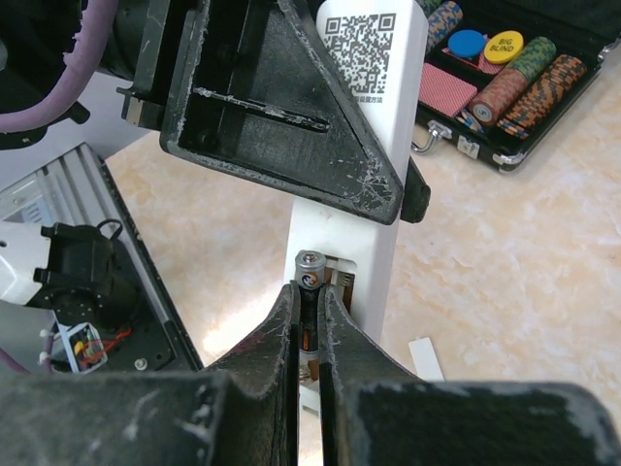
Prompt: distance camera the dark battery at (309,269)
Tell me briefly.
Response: Estimated at 14.0cm.

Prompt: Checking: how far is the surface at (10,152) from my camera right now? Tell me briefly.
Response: 63.8cm, roughly.

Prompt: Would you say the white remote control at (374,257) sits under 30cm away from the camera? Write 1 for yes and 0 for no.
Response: 1

